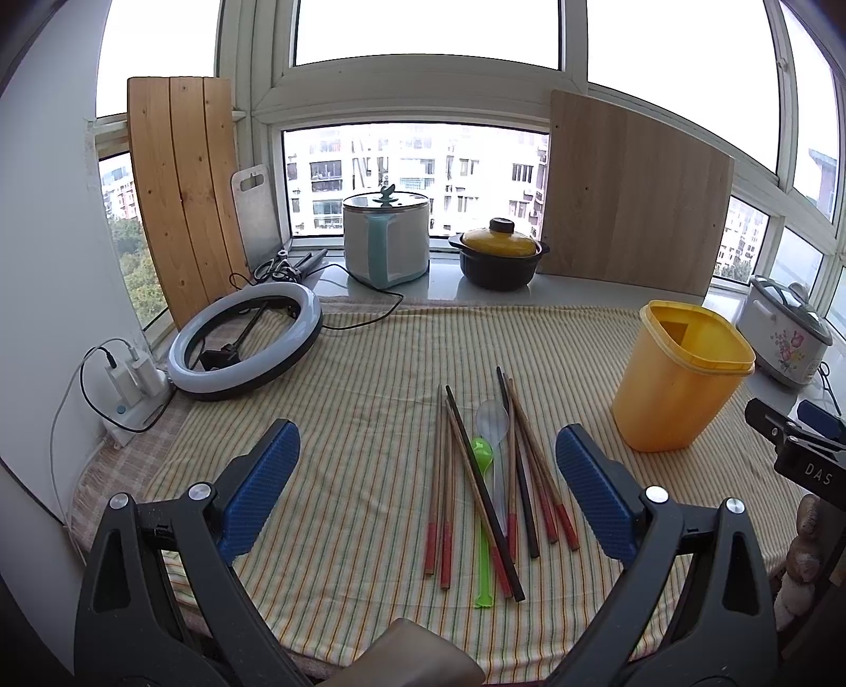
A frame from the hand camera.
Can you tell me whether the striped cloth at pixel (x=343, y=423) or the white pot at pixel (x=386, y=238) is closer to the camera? striped cloth
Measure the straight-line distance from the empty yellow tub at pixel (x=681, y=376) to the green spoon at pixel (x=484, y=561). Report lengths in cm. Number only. 23.0
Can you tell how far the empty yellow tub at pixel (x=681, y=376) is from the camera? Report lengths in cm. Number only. 22.0
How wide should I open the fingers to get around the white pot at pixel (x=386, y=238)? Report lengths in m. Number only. 0.156
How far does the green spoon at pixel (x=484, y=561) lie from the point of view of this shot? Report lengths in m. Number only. 0.209
